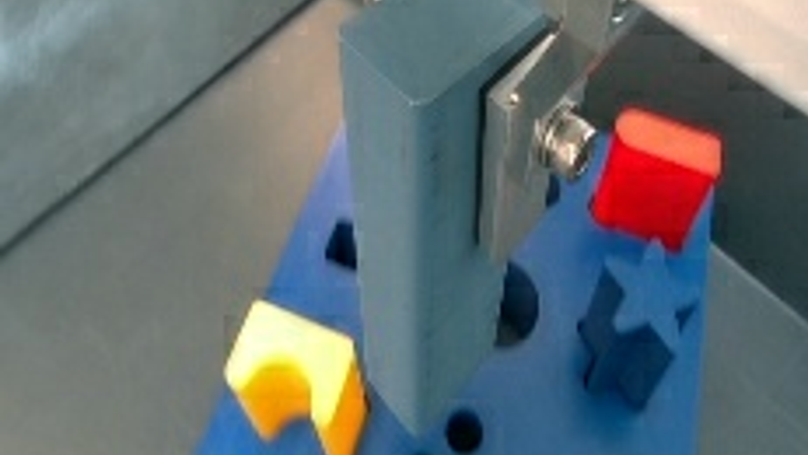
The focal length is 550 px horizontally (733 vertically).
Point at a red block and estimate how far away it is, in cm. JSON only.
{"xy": [655, 173], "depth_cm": 28.0}
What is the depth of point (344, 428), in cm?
24.1
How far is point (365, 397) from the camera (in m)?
0.27
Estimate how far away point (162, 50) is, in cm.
41.0
